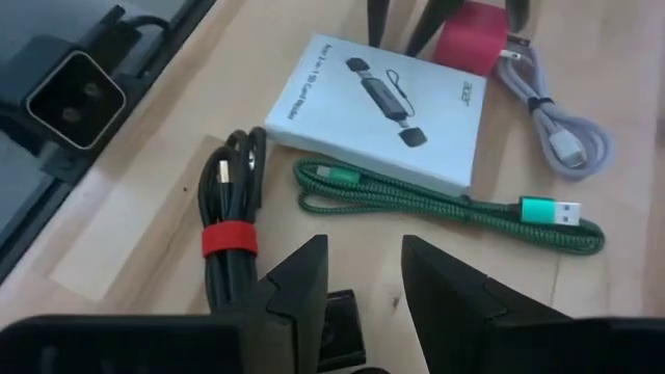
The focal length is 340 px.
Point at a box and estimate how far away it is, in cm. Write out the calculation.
Position in the image: (377, 108)
Endpoints: (286, 86), (476, 138)
Apparent span = √((476 − 286)² + (138 − 86)²) = 197 px
Actual span ≈ 11.6 cm
Depth = focal length × actual span / apparent span = 340 × 11.6 / 197 = 20.0 cm
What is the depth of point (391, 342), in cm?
17.0
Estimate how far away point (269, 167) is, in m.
0.206
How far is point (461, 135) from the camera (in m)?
0.189
